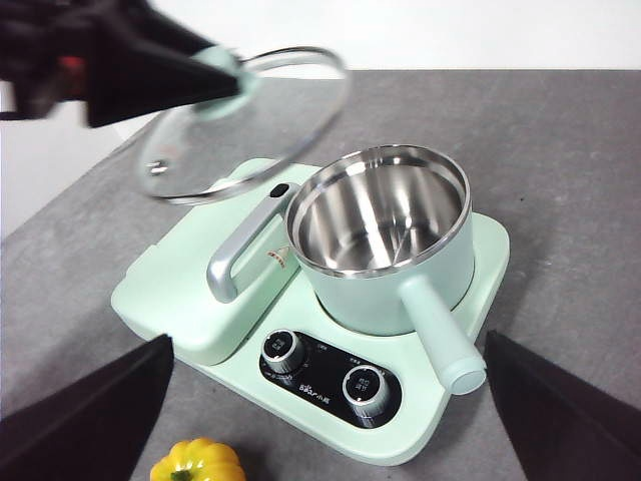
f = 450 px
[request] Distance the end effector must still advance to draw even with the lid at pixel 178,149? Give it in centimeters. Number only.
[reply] 22.0
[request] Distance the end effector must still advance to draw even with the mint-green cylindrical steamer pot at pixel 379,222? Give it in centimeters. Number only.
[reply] 31.3
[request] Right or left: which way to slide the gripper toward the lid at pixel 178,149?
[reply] left
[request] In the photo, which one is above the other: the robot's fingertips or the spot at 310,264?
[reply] the spot at 310,264
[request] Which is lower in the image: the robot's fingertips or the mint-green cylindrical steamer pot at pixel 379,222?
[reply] the robot's fingertips
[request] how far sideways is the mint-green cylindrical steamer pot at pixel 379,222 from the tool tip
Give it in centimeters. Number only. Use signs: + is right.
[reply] 4.9
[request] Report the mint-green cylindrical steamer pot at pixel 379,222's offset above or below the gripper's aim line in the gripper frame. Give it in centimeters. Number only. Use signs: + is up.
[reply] -7.3
